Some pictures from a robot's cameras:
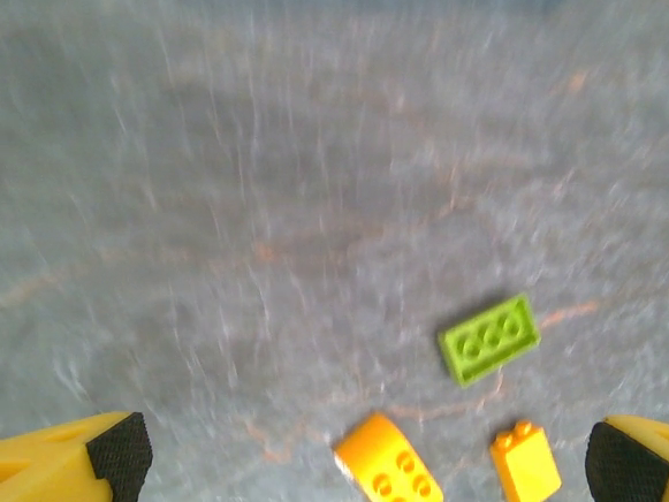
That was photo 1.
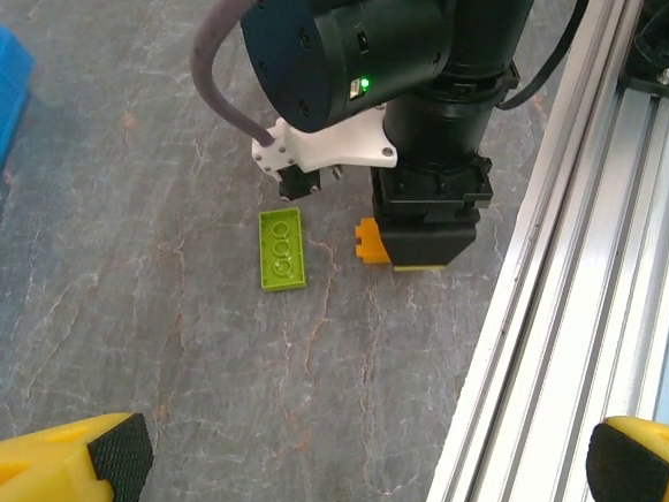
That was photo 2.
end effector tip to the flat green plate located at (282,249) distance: 26.4 cm
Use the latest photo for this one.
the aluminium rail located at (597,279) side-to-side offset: right by 16.9 cm
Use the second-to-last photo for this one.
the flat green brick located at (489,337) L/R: right
